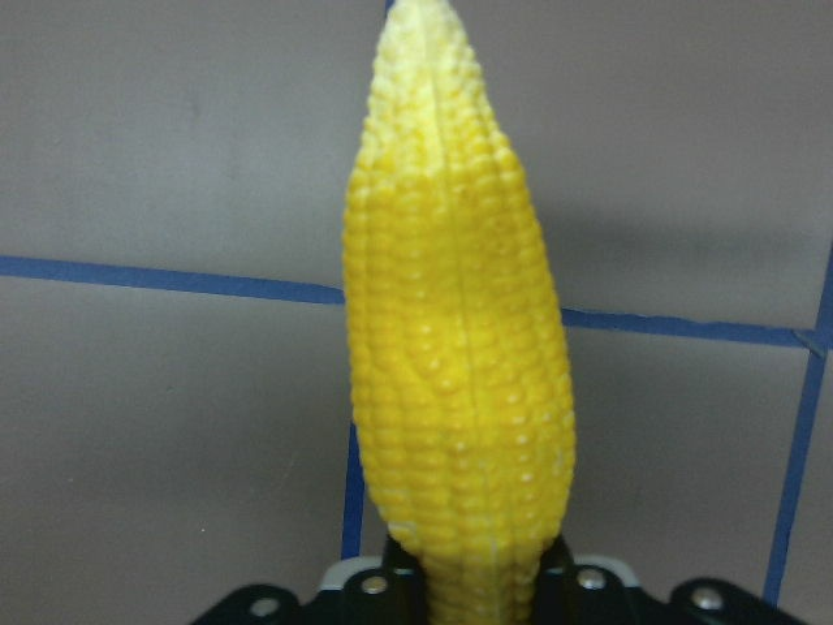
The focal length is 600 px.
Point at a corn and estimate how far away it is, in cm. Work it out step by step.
Position in the image: (461, 367)
Edges: (347, 319), (558, 304)
Span in the image = √((558 - 347)² + (319 - 304)²) = 212 px
Actual span ≈ 4.2 cm
Depth = focal length × actual span / span in the image = 600 × 4.2 / 212 = 11.9 cm
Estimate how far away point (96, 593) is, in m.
0.325
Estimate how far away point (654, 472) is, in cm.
32.6
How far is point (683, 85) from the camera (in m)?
0.295
